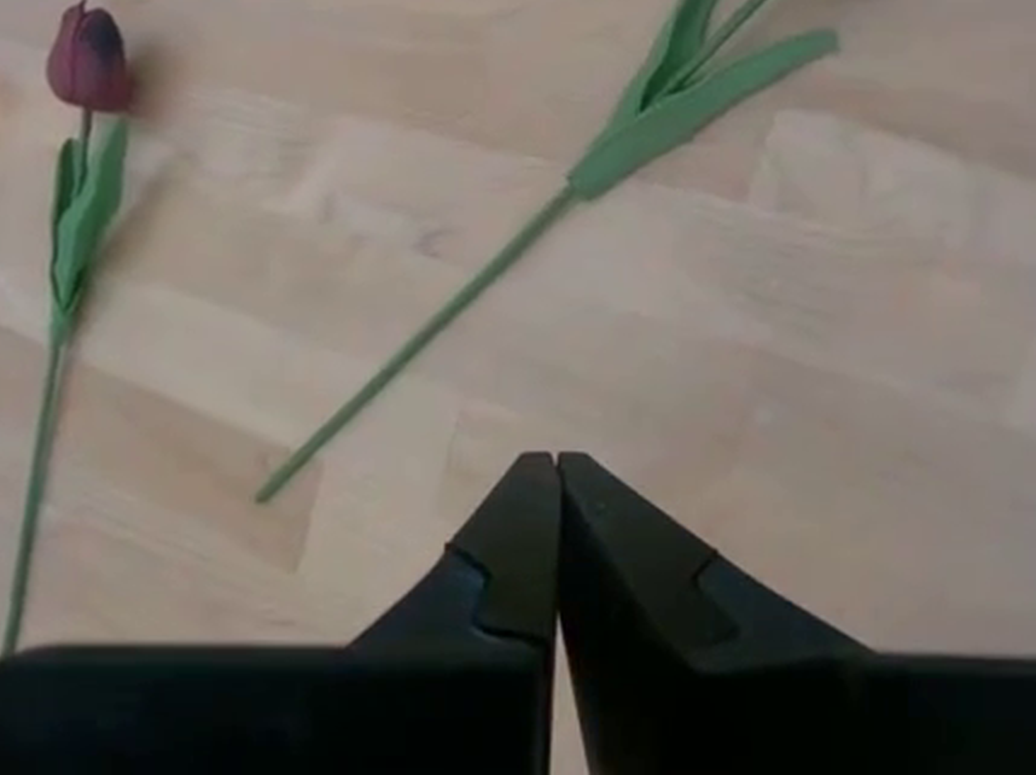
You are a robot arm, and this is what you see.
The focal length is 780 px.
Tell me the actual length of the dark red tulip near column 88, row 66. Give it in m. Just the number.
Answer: 0.043
